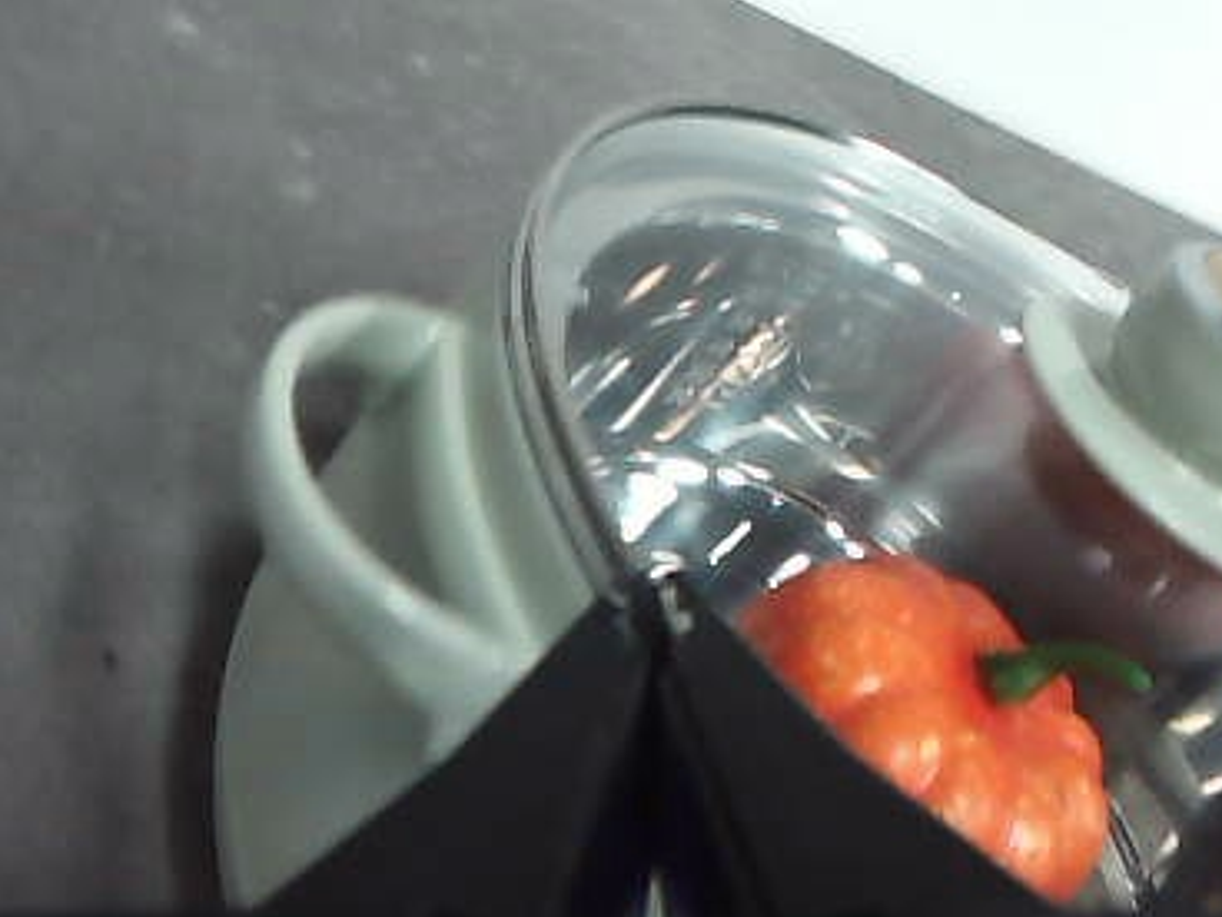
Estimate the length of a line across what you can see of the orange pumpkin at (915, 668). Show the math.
Actual span ≈ 7.5 cm
Edge pixels: (808, 570), (1104, 841)
Span in pixels = √((1104 − 808)² + (841 − 570)²) = 401 px
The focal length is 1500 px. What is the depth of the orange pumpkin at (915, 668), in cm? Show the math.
Distance from the camera = focal length × actual span ÷ span in pixels = 1500 × 7.5 ÷ 401 = 28.1 cm
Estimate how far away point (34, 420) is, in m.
0.354
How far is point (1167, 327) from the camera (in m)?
0.254
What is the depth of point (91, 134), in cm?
44.5
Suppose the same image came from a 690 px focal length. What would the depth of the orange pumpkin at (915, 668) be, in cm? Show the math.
Distance from the camera = focal length × actual span ÷ span in pixels = 690 × 7.5 ÷ 401 = 12.9 cm
